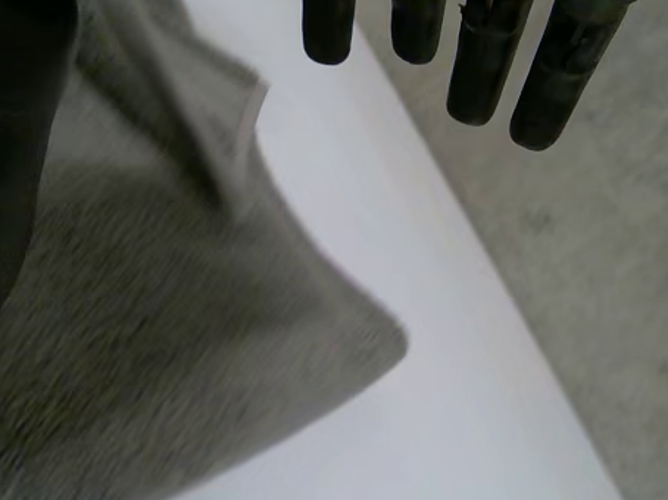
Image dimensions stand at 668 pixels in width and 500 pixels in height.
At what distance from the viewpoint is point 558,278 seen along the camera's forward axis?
0.67 metres

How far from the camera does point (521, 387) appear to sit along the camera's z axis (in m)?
0.56

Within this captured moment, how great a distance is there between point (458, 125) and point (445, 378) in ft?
1.21

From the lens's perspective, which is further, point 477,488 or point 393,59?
point 393,59

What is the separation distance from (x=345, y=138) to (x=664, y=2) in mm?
358

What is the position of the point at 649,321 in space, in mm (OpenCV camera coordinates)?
(334, 76, 627)

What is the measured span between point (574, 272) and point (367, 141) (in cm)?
28.7

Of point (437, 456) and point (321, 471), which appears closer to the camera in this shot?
point (321, 471)

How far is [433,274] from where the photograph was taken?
1.727 feet

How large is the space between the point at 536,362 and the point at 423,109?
0.33 m

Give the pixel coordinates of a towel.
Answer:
(133,347)

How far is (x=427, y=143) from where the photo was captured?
2.367 ft

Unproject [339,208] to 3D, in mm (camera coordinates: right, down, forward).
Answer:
(3, -31, 442)

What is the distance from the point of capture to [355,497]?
279 millimetres

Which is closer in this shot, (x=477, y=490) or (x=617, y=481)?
(x=477, y=490)

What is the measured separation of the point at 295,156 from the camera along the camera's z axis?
42.7cm

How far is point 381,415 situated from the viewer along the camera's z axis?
1.108 ft

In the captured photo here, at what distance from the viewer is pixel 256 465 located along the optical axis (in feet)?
0.80
